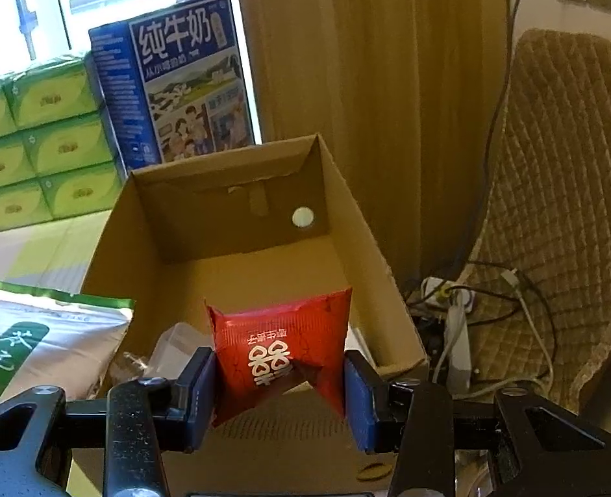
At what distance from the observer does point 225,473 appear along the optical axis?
10.58 inches

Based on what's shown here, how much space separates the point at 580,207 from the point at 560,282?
134 millimetres

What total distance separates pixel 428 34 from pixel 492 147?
280mm

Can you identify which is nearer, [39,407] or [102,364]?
[39,407]

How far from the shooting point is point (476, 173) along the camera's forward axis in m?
0.98

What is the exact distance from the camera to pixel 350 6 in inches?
29.65

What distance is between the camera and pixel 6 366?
0.16 metres

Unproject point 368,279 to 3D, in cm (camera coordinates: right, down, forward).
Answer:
(4.9, 2.4, 37.4)

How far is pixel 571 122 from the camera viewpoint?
0.64 metres

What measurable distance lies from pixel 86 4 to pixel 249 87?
119.7 cm

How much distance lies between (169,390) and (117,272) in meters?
0.34

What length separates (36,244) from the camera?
0.66m

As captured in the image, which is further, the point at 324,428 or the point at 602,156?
the point at 602,156

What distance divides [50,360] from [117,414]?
0.11 m

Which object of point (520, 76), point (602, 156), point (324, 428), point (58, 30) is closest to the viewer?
point (324, 428)

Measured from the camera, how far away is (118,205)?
0.45 metres

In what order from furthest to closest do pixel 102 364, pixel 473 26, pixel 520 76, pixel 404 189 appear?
pixel 404 189 → pixel 473 26 → pixel 520 76 → pixel 102 364

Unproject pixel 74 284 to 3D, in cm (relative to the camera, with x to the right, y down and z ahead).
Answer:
(-29.3, 4.7, 57.0)

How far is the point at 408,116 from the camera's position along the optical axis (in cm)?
88.5

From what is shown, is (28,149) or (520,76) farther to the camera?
(520,76)

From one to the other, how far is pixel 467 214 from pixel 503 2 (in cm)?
46.5

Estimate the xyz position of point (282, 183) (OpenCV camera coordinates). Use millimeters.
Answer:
(-26, -72, 535)

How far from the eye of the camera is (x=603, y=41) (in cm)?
54.5
